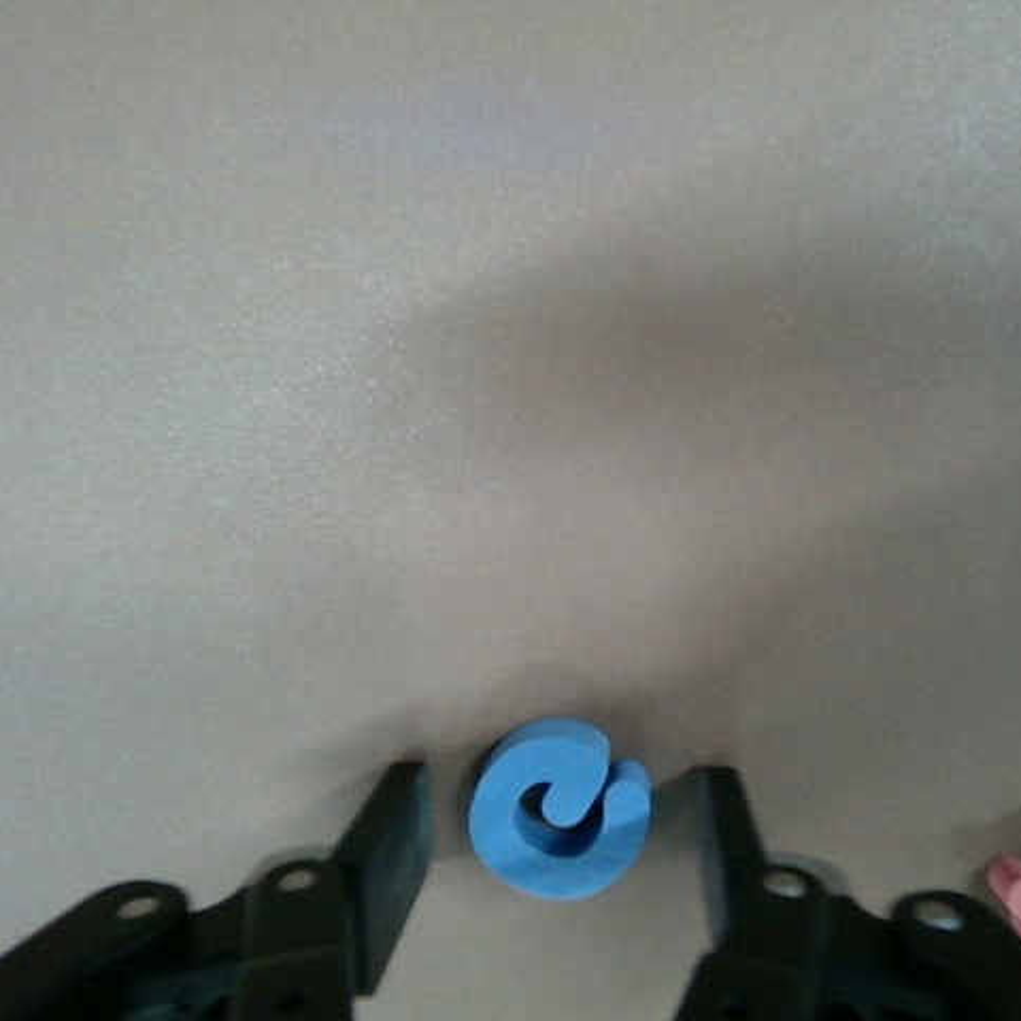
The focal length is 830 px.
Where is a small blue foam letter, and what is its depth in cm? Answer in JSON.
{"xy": [560, 813], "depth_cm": 14.7}
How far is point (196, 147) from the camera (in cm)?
13.3
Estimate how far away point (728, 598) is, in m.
0.147
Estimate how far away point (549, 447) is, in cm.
14.2
